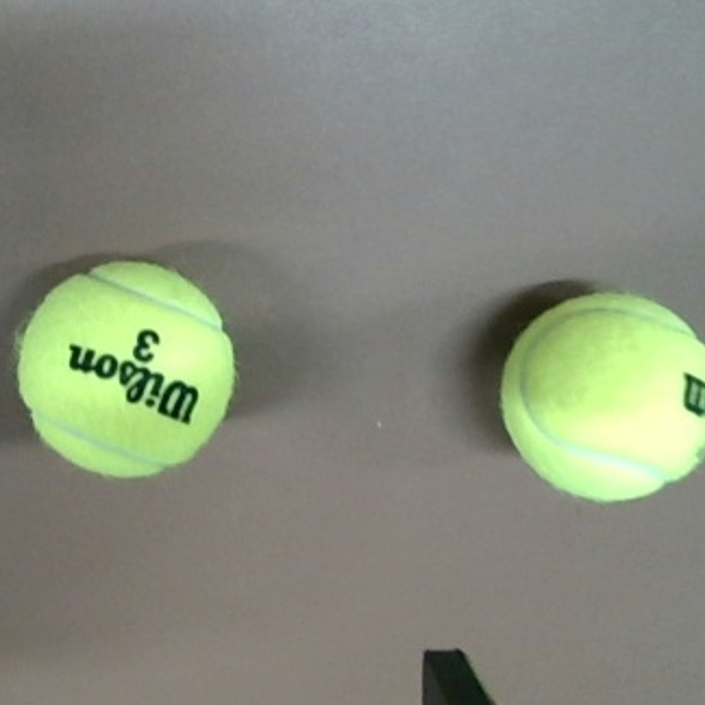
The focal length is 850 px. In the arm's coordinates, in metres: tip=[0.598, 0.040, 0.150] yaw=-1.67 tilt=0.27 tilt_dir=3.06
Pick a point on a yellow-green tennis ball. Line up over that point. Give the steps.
Yellow-green tennis ball: pixel (610, 386)
Where the gripper would land: (190, 438)
Error right in the picture ≈ 0.127 m
Error up in the picture ≈ 0.014 m
Picture right, in the arm's axes = (cos(yaw), sin(yaw)) = (cos(-1.67), sin(-1.67)) = (-0.099, -0.995)
Picture up, in the arm's axes = (-sin(yaw), cos(yaw)) = (0.995, -0.099)
Move = error right × picture right + error up × picture up = 0.127 × (-0.099, -0.995) + 0.014 × (0.995, -0.099) = (0.001, -0.128) m
Target = tip + move = (0.598, 0.040) + (0.001, -0.128) = (0.599, -0.088) m
Distance to move = √(0.001² + (-0.128)²) = 0.128 m
Lined up before moving (within 0.02 m)? 0.128 ≥ 0.02, so no
